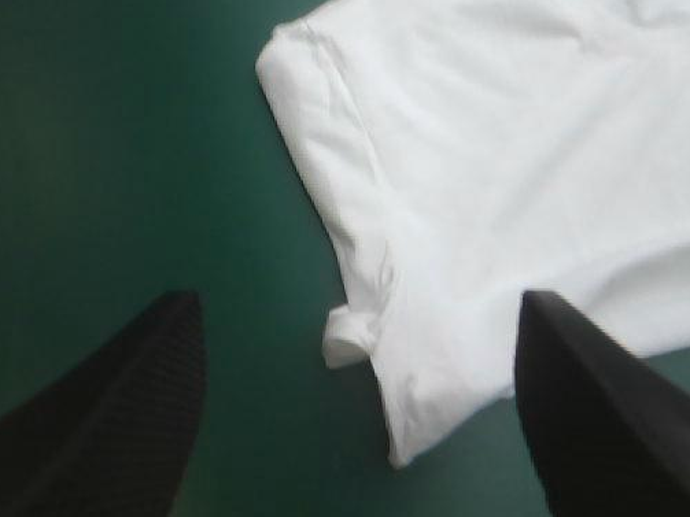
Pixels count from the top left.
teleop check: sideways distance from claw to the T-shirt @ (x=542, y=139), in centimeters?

11.4 centimetres right

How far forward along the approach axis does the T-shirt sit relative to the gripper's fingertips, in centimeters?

Around 29.3 centimetres

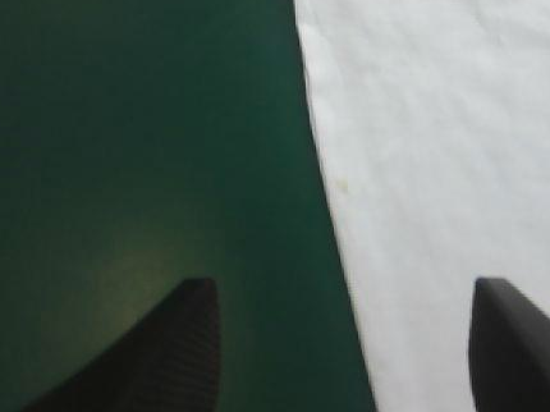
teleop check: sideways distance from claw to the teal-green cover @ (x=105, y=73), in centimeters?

9.6 centimetres left

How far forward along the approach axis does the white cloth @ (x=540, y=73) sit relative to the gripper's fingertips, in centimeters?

Around 13.1 centimetres

